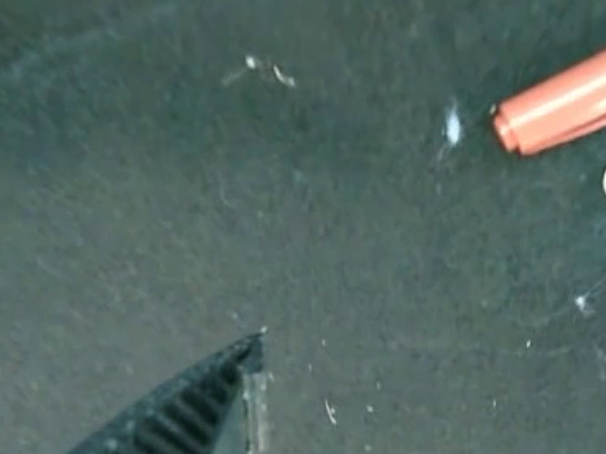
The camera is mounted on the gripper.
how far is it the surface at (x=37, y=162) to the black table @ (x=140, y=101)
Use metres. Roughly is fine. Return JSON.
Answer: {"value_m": 0.03}
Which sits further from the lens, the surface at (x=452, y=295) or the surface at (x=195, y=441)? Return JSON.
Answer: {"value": "surface at (x=452, y=295)"}
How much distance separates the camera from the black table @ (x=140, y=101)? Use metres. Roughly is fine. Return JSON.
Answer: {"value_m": 0.17}
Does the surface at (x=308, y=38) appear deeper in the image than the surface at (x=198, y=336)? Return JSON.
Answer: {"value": false}
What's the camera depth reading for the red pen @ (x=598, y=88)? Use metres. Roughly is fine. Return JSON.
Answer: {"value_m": 0.15}
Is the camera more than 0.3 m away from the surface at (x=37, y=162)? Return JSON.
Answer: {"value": false}
